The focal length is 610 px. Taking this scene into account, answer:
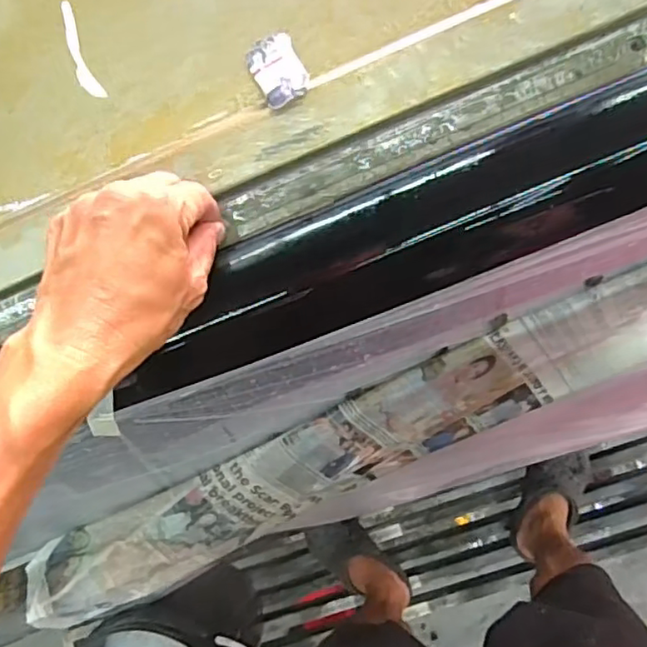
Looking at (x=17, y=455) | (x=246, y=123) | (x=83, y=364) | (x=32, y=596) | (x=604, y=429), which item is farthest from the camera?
(x=604, y=429)

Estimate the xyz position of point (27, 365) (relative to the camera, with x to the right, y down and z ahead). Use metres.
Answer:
(-0.137, 0.020, 0.275)

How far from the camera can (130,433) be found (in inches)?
17.61

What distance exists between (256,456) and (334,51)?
32.1 cm

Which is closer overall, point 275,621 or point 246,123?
point 246,123

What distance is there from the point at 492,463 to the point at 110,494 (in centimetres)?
56.0

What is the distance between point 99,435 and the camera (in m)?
0.43

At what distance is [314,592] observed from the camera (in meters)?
1.26

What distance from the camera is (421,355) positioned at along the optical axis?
491 millimetres

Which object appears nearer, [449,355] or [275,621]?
[449,355]

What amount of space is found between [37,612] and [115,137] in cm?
45.2

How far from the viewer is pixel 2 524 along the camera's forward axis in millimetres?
250

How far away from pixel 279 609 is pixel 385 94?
116.6cm

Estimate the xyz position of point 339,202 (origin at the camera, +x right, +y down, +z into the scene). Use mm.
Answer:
(10, -79, 405)

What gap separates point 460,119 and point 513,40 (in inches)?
2.08

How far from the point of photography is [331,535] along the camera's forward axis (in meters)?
1.22

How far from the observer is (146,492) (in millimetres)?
544

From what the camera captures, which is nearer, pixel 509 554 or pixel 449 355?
pixel 449 355

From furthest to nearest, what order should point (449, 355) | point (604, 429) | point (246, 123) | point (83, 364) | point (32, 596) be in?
point (604, 429) → point (32, 596) → point (449, 355) → point (246, 123) → point (83, 364)

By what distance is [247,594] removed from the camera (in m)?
1.25

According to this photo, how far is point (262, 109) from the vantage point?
1.260 ft

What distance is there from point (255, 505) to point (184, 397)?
0.15 m

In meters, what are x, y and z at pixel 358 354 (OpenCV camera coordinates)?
(0.025, 0.023, 0.449)
